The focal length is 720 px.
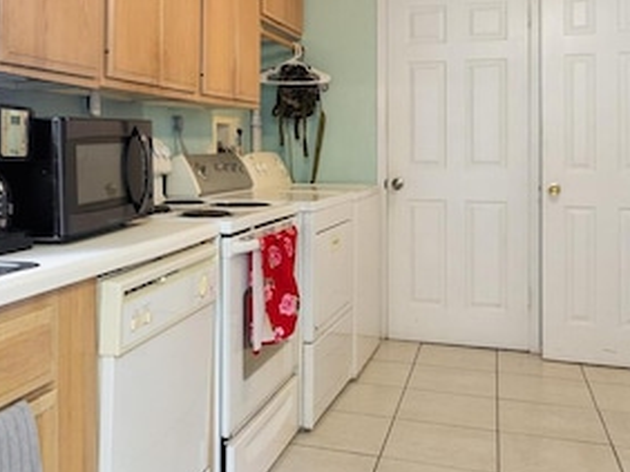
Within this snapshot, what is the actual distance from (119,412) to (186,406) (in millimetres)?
374

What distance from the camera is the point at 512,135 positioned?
13.8 feet

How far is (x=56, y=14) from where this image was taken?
1.90 m

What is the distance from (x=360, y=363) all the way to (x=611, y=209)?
61.4 inches

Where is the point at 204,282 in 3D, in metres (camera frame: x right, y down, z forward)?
(-0.32, 0.13, 2.05)

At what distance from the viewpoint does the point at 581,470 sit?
2791 millimetres

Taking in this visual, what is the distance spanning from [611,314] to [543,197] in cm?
68

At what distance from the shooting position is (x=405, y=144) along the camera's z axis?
14.3 ft

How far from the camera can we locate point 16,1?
1.72 meters

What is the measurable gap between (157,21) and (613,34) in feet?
8.40

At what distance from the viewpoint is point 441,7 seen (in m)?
4.23

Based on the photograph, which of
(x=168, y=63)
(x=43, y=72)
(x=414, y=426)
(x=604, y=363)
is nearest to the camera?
(x=43, y=72)

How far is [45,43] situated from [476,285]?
3.10 metres

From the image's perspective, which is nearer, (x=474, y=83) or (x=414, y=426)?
(x=414, y=426)

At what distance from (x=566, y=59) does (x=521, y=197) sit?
79 cm

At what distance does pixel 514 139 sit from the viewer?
4218mm

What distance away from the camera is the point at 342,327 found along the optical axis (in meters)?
3.46

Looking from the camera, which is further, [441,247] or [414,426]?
[441,247]

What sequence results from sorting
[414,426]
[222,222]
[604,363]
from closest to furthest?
[222,222] → [414,426] → [604,363]

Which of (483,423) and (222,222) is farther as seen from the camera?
(483,423)

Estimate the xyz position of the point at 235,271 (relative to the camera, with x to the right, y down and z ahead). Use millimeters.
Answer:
(-257, 107, 2287)

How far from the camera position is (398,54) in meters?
4.32

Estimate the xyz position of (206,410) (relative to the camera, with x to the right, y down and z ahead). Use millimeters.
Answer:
(-325, 502, 2150)
